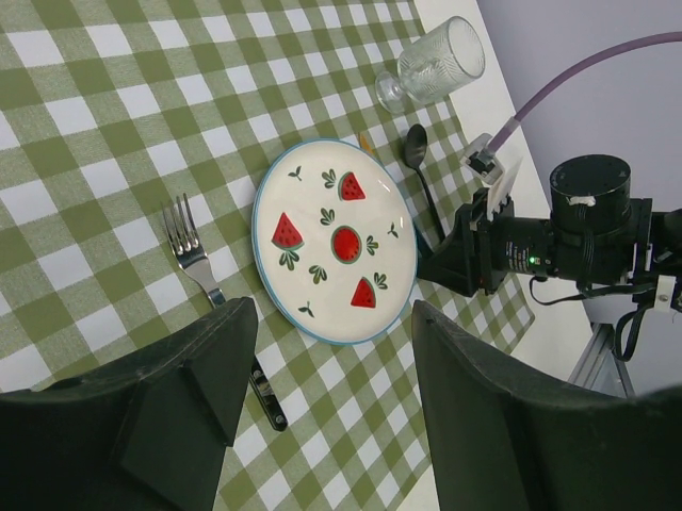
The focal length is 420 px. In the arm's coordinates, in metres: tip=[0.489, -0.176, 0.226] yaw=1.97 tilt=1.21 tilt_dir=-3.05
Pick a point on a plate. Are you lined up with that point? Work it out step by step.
Plate: at (333, 233)
Going straight down, the gripper lands at: (162, 325)
Offset right in the image ≈ 0.154 m
Offset up in the image ≈ 0.098 m
Image right, in the arm's axes = (cos(yaw), sin(yaw)) = (cos(1.97), sin(1.97)) = (-0.389, 0.921)
Image up, in the arm's axes = (-sin(yaw), cos(yaw)) = (-0.921, -0.389)
Move = offset right · image right + offset up · image up = 0.154 · (-0.389, 0.921) + 0.098 · (-0.921, -0.389) = (-0.150, 0.104) m
New position = tip + move = (0.489, -0.176) + (-0.150, 0.104) = (0.339, -0.072) m
Length of the move = √((-0.150)² + 0.104²) = 0.183 m
Lined up (within 0.02 m)? 0.183 ≥ 0.02, so no
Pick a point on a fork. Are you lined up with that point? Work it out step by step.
Fork: at (181, 229)
Going straight down, the gripper lands at: (162, 325)
Offset right in the image ≈ 0.007 m
Offset up in the image ≈ 0.075 m
Image right, in the arm's axes = (cos(yaw), sin(yaw)) = (cos(1.97), sin(1.97)) = (-0.389, 0.921)
Image up, in the arm's axes = (-sin(yaw), cos(yaw)) = (-0.921, -0.389)
Move = offset right · image right + offset up · image up = 0.007 · (-0.389, 0.921) + 0.075 · (-0.921, -0.389) = (-0.072, -0.023) m
New position = tip + move = (0.489, -0.176) + (-0.072, -0.023) = (0.417, -0.199) m
Length of the move = √((-0.072)² + (-0.023)²) = 0.076 m
Lined up (within 0.02 m)? 0.076 ≥ 0.02, so no
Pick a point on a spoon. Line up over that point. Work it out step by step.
Spoon: at (416, 144)
Going straight down, the gripper lands at: (162, 325)
Offset right in the image ≈ 0.274 m
Offset up in the image ≈ 0.233 m
Image right, in the arm's axes = (cos(yaw), sin(yaw)) = (cos(1.97), sin(1.97)) = (-0.389, 0.921)
Image up, in the arm's axes = (-sin(yaw), cos(yaw)) = (-0.921, -0.389)
Move = offset right · image right + offset up · image up = 0.274 · (-0.389, 0.921) + 0.233 · (-0.921, -0.389) = (-0.321, 0.162) m
New position = tip + move = (0.489, -0.176) + (-0.321, 0.162) = (0.168, -0.014) m
Length of the move = √((-0.321)² + 0.162²) = 0.360 m
Lined up already (within 0.02 m)? 0.360 ≥ 0.02, so no
